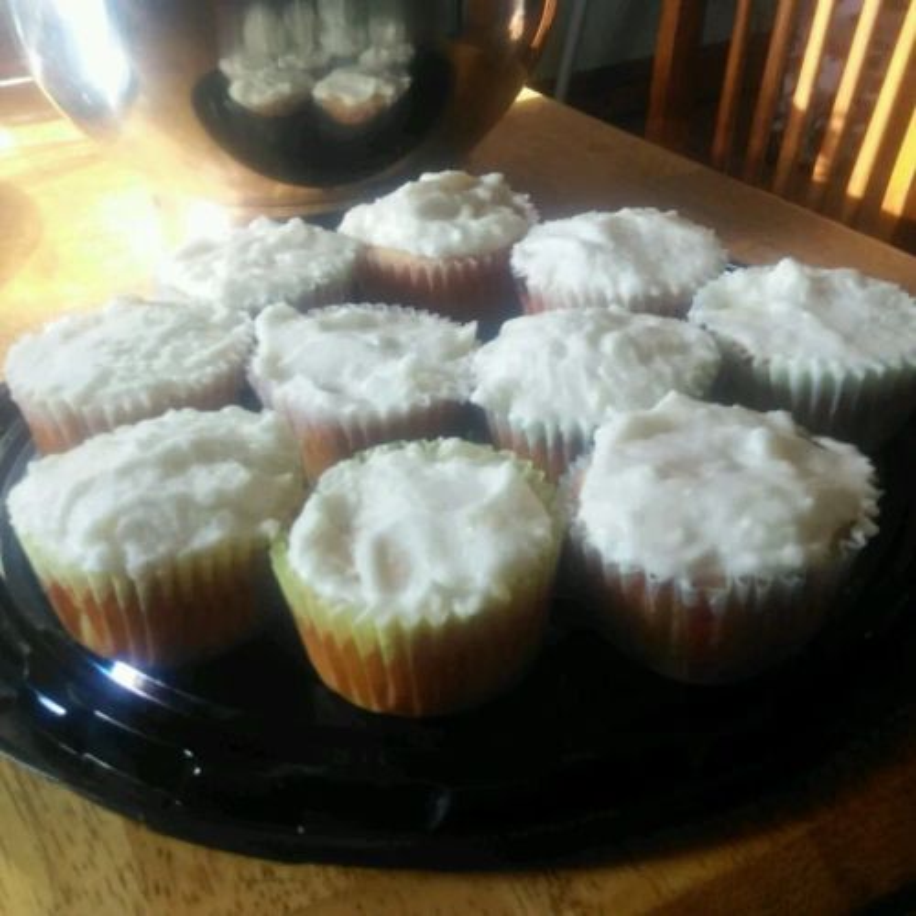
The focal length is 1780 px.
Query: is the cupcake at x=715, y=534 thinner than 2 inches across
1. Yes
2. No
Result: 2.
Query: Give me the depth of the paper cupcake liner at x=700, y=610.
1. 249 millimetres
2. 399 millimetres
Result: 2.
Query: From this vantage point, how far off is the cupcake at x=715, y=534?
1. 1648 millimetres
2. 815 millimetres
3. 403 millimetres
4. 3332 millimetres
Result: 3.
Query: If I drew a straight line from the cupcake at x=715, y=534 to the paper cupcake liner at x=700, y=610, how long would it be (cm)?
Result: 1.8 centimetres
